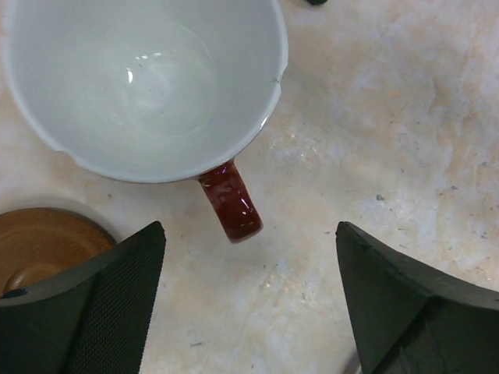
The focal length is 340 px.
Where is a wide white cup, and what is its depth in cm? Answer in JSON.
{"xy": [148, 86], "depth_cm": 20.3}
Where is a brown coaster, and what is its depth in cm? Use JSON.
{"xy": [15, 249], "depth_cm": 20.1}
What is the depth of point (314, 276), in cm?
22.7
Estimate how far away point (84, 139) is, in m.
0.146
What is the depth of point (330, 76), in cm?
23.2
